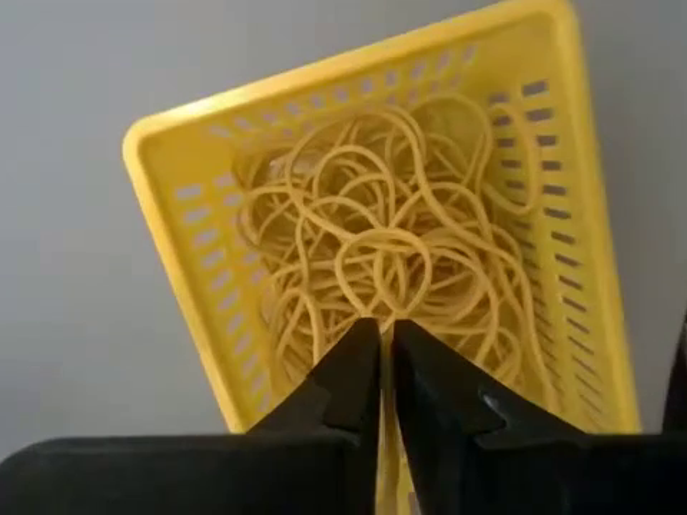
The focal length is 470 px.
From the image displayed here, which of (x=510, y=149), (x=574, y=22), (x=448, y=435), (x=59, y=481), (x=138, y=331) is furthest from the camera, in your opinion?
(x=138, y=331)

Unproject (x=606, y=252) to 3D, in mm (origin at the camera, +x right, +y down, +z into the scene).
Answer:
(70, -1, 124)

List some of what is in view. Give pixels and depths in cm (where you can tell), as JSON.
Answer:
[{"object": "yellow basket", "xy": [379, 245], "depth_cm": 14.8}, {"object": "thin yellow band", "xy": [384, 415]}]

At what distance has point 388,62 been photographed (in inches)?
4.56

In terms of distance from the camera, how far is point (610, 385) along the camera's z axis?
138 mm

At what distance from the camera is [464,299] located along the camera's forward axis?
15.6cm

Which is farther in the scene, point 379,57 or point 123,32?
point 123,32

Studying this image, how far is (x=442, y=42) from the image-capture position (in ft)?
0.37

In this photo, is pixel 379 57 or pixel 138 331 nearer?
pixel 379 57

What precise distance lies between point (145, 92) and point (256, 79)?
4.2 centimetres

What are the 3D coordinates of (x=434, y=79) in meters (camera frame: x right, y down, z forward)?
(0.026, -0.052, 0.135)

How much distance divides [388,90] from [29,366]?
191 millimetres

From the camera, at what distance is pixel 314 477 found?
36mm

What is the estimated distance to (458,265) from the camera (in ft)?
0.50

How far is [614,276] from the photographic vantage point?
0.410 feet

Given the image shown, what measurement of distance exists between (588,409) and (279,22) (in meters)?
0.17

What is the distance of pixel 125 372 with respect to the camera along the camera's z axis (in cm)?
20.0

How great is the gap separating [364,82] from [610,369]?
10.8cm
